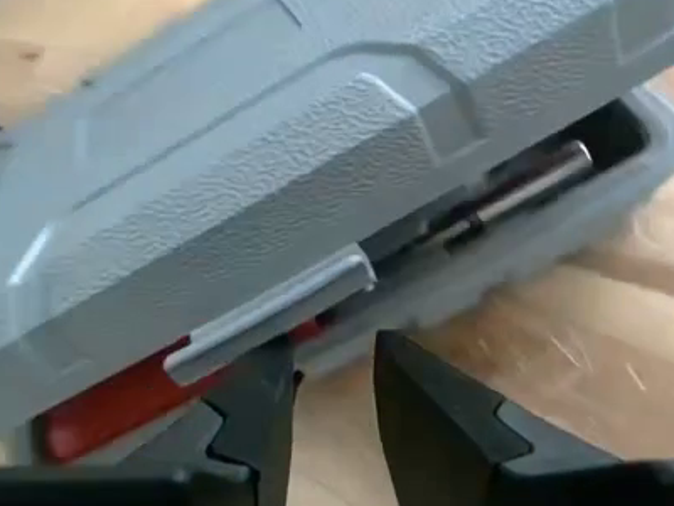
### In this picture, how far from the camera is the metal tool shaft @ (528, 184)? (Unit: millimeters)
~134 millimeters

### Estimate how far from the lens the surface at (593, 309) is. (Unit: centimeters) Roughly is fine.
~15 centimeters

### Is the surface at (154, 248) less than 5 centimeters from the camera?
no

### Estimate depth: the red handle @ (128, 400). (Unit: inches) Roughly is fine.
~6 inches

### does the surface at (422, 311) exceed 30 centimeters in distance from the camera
no

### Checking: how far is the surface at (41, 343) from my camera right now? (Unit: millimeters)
~111 millimeters

